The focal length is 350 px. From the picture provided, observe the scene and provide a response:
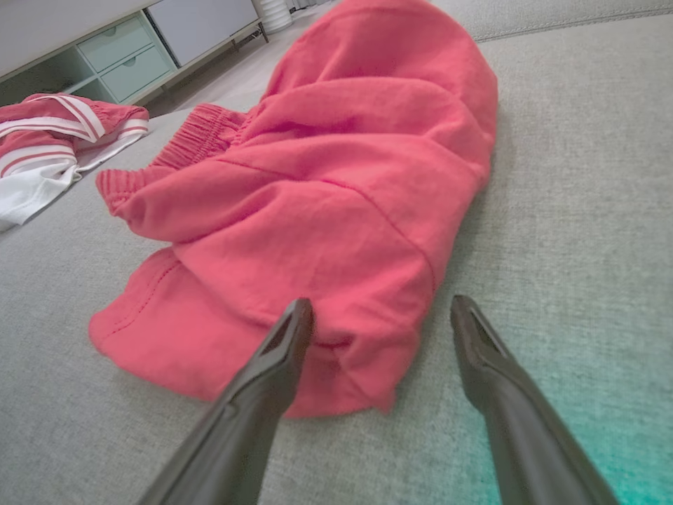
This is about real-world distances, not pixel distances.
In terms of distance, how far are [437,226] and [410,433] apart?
0.197ft

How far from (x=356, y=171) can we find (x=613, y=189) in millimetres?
93

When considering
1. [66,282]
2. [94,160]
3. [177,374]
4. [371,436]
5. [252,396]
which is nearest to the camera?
[252,396]

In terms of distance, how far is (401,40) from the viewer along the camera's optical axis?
145 millimetres

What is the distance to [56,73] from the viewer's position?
1.831 m

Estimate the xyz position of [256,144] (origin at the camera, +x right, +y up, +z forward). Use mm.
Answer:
(-31, 43, 146)

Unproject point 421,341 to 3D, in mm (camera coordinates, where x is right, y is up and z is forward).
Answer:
(27, -28, 106)

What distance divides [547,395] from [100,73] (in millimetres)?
2319

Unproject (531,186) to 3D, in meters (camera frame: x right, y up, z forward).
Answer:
(0.077, 0.026, 0.130)

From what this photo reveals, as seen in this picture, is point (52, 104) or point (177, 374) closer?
point (177, 374)

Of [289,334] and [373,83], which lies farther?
[373,83]

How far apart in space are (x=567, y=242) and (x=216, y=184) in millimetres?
123

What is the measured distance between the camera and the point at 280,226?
11.4 centimetres

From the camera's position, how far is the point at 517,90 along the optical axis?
18.5 centimetres

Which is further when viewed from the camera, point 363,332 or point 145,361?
point 145,361

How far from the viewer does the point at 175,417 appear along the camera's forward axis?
127 millimetres

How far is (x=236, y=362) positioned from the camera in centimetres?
11.0

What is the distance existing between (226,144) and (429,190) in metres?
0.129

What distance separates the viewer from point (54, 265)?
24.9 centimetres

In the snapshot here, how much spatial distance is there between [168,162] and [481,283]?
159mm

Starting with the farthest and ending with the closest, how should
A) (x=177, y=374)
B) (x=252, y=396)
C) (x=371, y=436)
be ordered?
(x=177, y=374), (x=371, y=436), (x=252, y=396)

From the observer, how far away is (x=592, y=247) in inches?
4.05

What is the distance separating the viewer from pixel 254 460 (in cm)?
6.5
